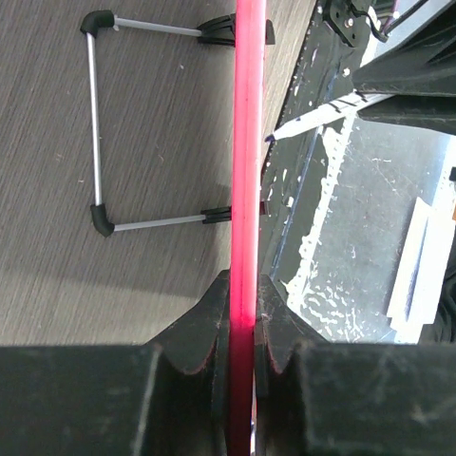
The side-to-side move that centers the gripper on the marker @ [352, 102] is 5.9 centimeters right.
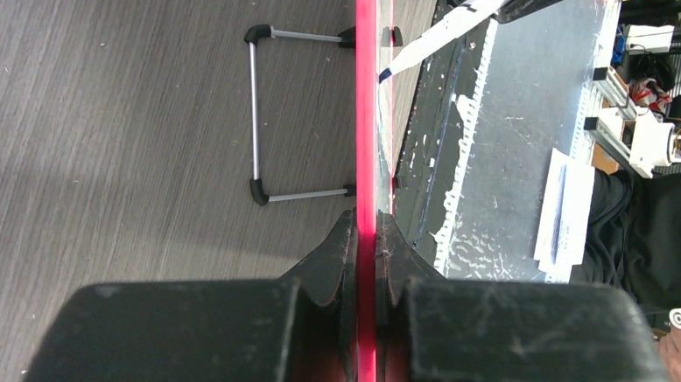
The side-to-side move that centers the gripper on the marker @ [467, 15] is 4.0 centimeters right.
